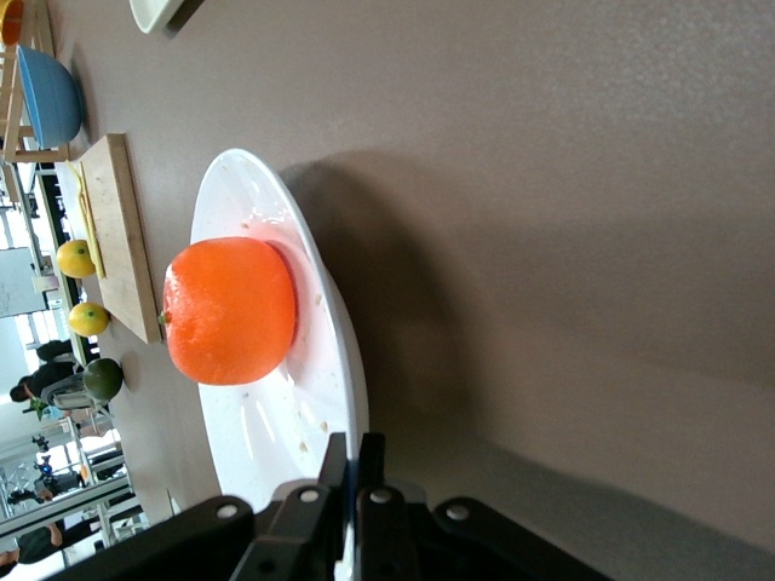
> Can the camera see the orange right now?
Yes
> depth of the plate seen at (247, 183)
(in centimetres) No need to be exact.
I'd say 21 cm.
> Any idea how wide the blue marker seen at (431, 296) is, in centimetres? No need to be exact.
The camera can't see the blue marker from here.
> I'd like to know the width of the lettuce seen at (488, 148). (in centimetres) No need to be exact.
I can't find the lettuce in this picture.
